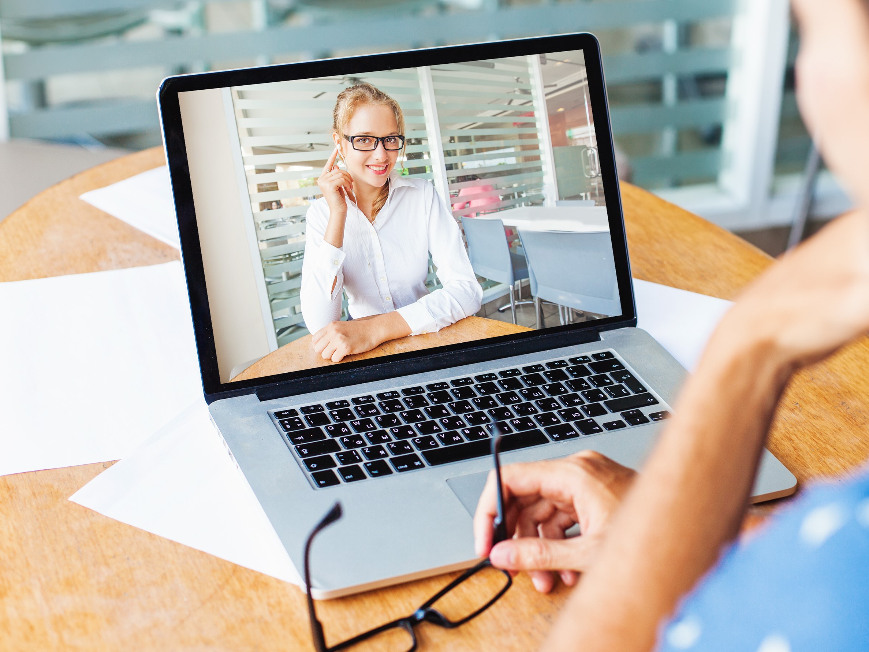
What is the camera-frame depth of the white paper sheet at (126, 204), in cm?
113.3
